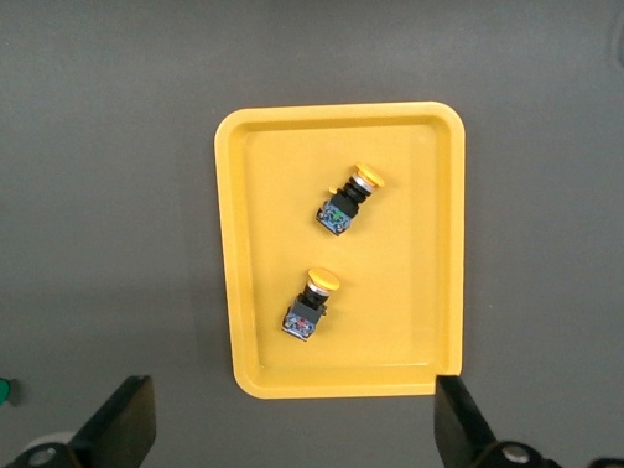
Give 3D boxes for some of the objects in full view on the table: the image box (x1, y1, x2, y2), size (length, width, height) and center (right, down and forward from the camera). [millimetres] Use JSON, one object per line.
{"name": "yellow tray", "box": [215, 103, 464, 399], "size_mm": [332, 265, 28], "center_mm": [35, 26, 548]}

